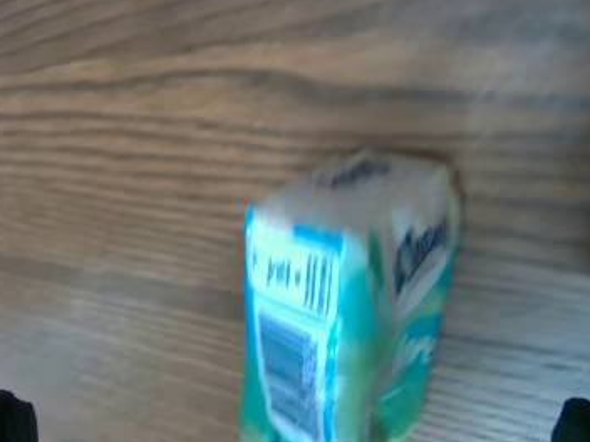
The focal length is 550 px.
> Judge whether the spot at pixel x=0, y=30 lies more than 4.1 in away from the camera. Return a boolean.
True
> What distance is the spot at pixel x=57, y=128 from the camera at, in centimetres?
18.6
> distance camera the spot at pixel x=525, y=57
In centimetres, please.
11.0
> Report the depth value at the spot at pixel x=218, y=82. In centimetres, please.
14.8
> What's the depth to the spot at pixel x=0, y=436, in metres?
0.086
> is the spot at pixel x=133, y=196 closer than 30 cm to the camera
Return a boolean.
True
